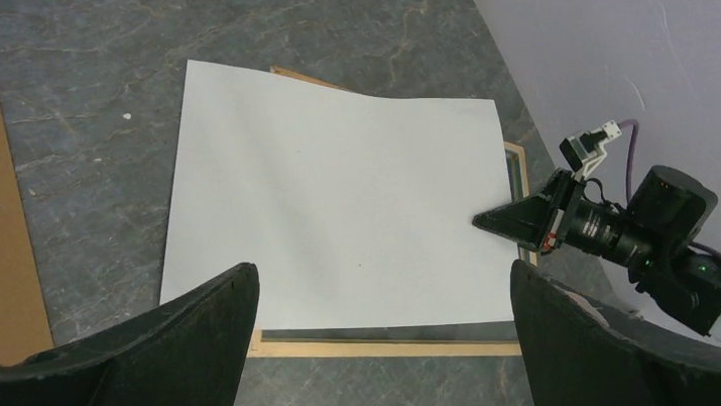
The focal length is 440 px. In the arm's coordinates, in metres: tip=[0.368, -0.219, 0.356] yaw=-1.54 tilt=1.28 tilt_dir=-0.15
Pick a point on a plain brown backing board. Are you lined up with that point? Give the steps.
Plain brown backing board: pixel (2, 333)
Spot straight below the gripper: (209, 337)
Gap right in the picture ~ -0.158 m
Gap up in the picture ~ -0.003 m
Picture right, in the arm's axes = (cos(yaw), sin(yaw)) = (cos(-1.54), sin(-1.54)) = (0.031, -1.000)
Picture up, in the arm's axes = (-sin(yaw), cos(yaw)) = (1.000, 0.031)
Move = gap right * picture right + gap up * picture up = -0.158 * (0.031, -1.000) + (-0.003) * (1.000, 0.031) = (-0.008, 0.158) m
Goal = tip + move = (0.368, -0.219) + (-0.008, 0.158) = (0.360, -0.061) m
Length of the move = sqrt((-0.008)**2 + 0.158**2) = 0.158 m
Lined up (within 0.02 m)? 0.158 >= 0.02, so no
